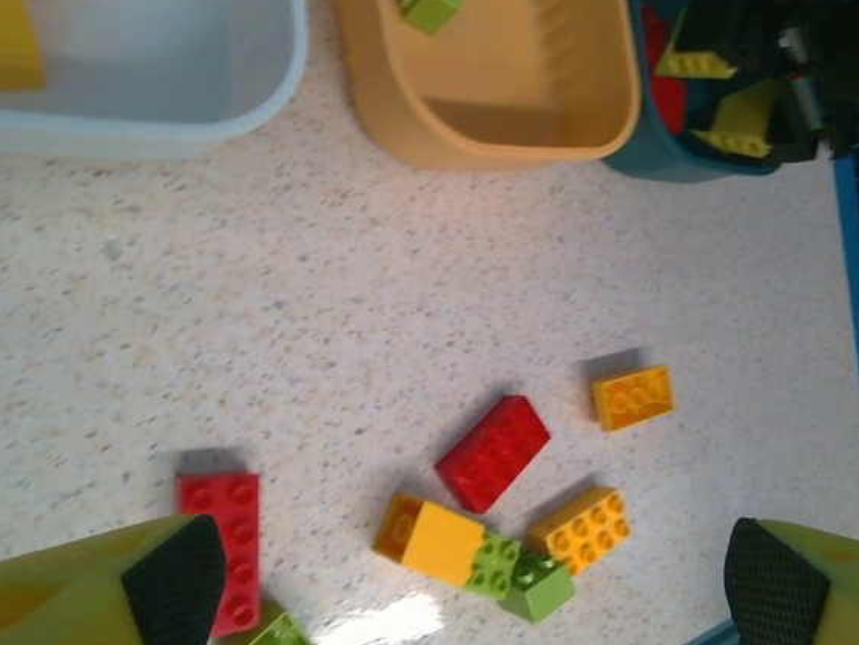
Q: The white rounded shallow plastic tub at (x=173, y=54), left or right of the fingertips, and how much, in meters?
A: left: 0.136
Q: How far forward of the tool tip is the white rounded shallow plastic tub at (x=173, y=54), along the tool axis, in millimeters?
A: 222
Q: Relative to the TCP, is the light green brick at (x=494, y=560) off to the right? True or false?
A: true
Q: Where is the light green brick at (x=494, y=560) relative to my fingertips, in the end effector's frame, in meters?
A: right: 0.011, down: 0.182, forward: 0.160
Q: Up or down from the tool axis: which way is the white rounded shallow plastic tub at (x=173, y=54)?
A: up
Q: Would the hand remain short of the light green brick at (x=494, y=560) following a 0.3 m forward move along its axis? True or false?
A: false
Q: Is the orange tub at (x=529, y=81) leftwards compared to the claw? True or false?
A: false
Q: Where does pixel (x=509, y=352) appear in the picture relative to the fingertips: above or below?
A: above
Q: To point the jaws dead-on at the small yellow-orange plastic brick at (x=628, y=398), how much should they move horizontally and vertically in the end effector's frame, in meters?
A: right: 0.098, down: 0.141
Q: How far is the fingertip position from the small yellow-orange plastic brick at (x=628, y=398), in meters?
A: 0.308
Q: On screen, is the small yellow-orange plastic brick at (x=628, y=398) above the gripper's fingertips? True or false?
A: true
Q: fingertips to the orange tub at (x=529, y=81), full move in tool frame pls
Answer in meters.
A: right: 0.033, up: 0.040, forward: 0.345
